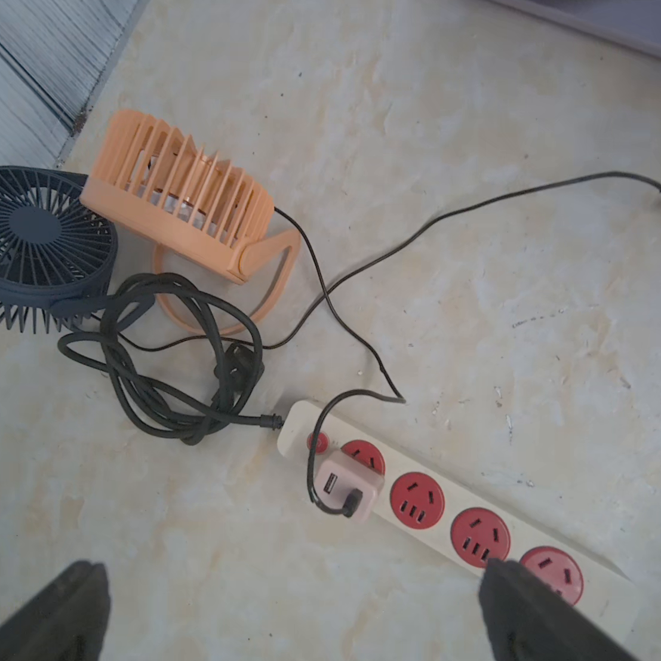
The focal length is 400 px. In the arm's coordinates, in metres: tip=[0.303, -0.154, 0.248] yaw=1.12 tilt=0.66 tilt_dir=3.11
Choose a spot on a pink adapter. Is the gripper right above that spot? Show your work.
Pink adapter: pixel (349, 482)
Spot straight below the gripper: (370, 457)
Error right in the image ≈ -0.009 m
Error up in the image ≈ -0.009 m
Image right, in the arm's axes = (cos(yaw), sin(yaw)) = (cos(1.12), sin(1.12)) = (0.436, 0.900)
Image up, in the arm's axes = (-sin(yaw), cos(yaw)) = (-0.900, 0.436)
Move = error right × image right + error up × image up = -0.009 × (0.436, 0.900) + (-0.009) × (-0.900, 0.436) = (0.004, -0.012) m
Target = tip + move = (0.303, -0.154) + (0.004, -0.012) = (0.307, -0.166) m
Length of the move = √(0.004² + (-0.012)²) = 0.013 m
Lined up (within 0.02 m)? 0.013 < 0.02, so yes
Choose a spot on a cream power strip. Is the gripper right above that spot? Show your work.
Cream power strip: pixel (415, 503)
Spot straight below the gripper: (370, 457)
Error right in the image ≈ 0.030 m
Error up in the image ≈ -0.028 m
Image right, in the arm's axes = (cos(yaw), sin(yaw)) = (cos(1.12), sin(1.12)) = (0.436, 0.900)
Image up, in the arm's axes = (-sin(yaw), cos(yaw)) = (-0.900, 0.436)
Move = error right × image right + error up × image up = 0.030 × (0.436, 0.900) + (-0.028) × (-0.900, 0.436) = (0.038, 0.015) m
Target = tip + move = (0.303, -0.154) + (0.038, 0.015) = (0.341, -0.139) m
Length of the move = √(0.038² + 0.015²) = 0.041 m
Lined up (within 0.02 m)? 0.041 ≥ 0.02, so no
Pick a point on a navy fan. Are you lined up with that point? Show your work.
Navy fan: pixel (29, 245)
Spot straight below the gripper: (370, 457)
Error right in the image ≈ -0.250 m
Error up in the image ≈ 0.153 m
Image right, in the arm's axes = (cos(yaw), sin(yaw)) = (cos(1.12), sin(1.12)) = (0.436, 0.900)
Image up, in the arm's axes = (-sin(yaw), cos(yaw)) = (-0.900, 0.436)
Move = error right × image right + error up × image up = -0.250 × (0.436, 0.900) + 0.153 × (-0.900, 0.436) = (-0.247, -0.158) m
Target = tip + move = (0.303, -0.154) + (-0.247, -0.158) = (0.056, -0.312) m
Length of the move = √((-0.247)² + (-0.158)²) = 0.293 m
Lined up (within 0.02 m)? 0.293 ≥ 0.02, so no
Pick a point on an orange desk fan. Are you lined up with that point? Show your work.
Orange desk fan: pixel (184, 195)
Spot straight below the gripper: (370, 457)
Error right in the image ≈ -0.096 m
Error up in the image ≈ 0.156 m
Image right, in the arm's axes = (cos(yaw), sin(yaw)) = (cos(1.12), sin(1.12)) = (0.436, 0.900)
Image up, in the arm's axes = (-sin(yaw), cos(yaw)) = (-0.900, 0.436)
Move = error right × image right + error up × image up = -0.096 × (0.436, 0.900) + 0.156 × (-0.900, 0.436) = (-0.182, -0.018) m
Target = tip + move = (0.303, -0.154) + (-0.182, -0.018) = (0.121, -0.172) m
Length of the move = √((-0.182)² + (-0.018)²) = 0.183 m
Lined up (within 0.02 m)? 0.183 ≥ 0.02, so no
